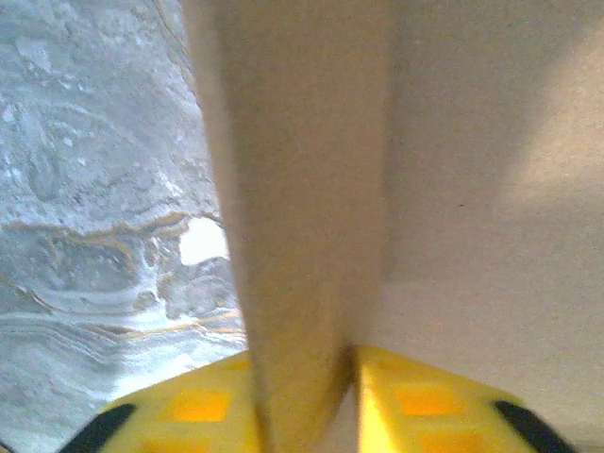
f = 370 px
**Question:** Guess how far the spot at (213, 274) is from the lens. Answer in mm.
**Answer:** 134 millimetres

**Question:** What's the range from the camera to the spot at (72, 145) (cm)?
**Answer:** 11.7 centimetres

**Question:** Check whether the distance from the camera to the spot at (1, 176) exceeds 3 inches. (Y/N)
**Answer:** Y

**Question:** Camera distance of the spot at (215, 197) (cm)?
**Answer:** 12.5 centimetres

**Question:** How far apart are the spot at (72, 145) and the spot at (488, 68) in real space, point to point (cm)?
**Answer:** 12.9 centimetres

